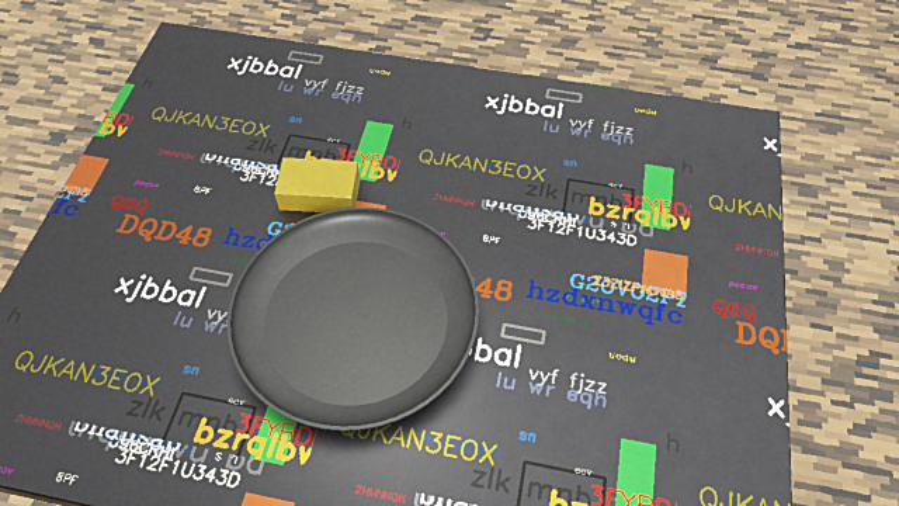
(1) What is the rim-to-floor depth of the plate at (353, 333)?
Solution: 23 mm
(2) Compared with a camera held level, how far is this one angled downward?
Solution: 58°
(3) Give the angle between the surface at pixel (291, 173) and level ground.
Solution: 0°
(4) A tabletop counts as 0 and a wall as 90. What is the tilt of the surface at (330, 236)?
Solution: 23°
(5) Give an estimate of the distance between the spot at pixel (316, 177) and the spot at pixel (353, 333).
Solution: 202 mm
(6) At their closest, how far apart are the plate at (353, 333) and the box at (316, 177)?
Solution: 9 mm
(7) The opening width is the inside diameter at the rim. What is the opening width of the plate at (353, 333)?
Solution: 264 mm
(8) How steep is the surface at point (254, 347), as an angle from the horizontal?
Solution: 23°
